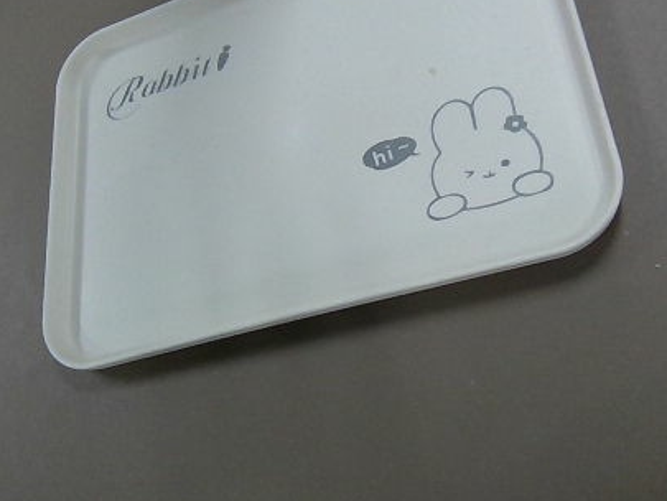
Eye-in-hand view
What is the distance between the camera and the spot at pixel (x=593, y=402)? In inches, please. 11.9 in
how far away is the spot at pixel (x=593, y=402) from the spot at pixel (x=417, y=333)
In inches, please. 3.2 in
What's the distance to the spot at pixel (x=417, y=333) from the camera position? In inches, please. 13.5 in
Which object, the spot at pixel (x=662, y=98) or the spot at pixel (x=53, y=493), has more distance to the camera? The spot at pixel (x=53, y=493)
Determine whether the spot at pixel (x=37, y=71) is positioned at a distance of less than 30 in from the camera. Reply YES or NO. YES
